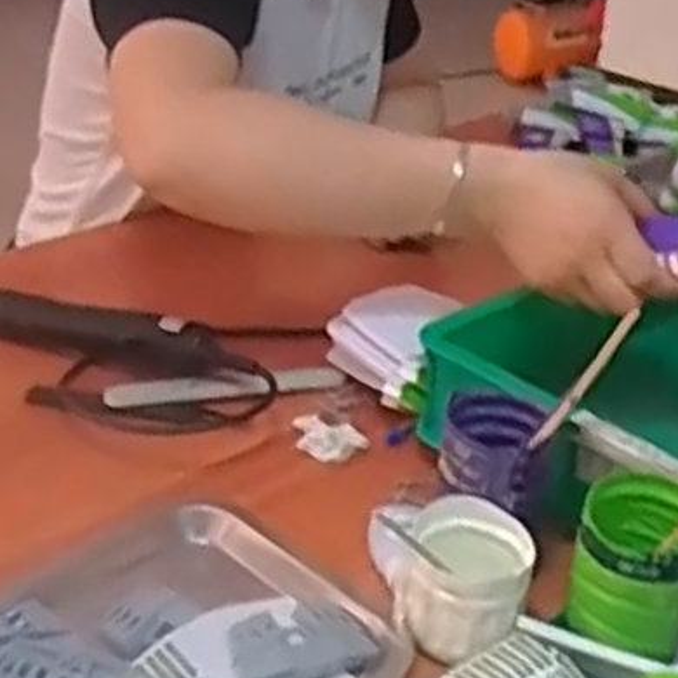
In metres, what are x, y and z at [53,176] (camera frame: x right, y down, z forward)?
(-0.273, -0.155, 1.148)

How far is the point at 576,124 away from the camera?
130.8cm

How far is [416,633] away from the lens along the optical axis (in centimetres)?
64.8

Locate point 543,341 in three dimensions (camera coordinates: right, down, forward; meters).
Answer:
(0.136, 0.001, 0.816)

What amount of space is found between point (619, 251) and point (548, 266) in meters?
0.050

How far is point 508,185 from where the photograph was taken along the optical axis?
0.767 meters

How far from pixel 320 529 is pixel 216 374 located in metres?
0.161

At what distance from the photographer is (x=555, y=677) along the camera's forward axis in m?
0.600

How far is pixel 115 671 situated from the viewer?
1.993 feet

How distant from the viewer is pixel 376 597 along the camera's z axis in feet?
2.295

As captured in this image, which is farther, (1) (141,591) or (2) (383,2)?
(2) (383,2)

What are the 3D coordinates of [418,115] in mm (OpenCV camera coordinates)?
(84, -238, 1292)

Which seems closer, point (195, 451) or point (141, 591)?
point (141, 591)

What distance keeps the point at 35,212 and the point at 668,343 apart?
2.017 feet

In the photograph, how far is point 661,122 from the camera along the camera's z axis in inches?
51.73

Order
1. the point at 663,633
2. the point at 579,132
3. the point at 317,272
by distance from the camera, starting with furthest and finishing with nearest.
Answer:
the point at 579,132
the point at 317,272
the point at 663,633

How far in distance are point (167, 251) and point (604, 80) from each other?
56.4 centimetres

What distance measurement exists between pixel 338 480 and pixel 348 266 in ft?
1.117

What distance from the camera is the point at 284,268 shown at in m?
1.074

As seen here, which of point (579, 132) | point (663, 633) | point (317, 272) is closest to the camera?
point (663, 633)

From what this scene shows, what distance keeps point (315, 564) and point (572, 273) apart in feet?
0.780

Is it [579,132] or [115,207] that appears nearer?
[115,207]

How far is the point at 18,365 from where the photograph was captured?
2.825ft
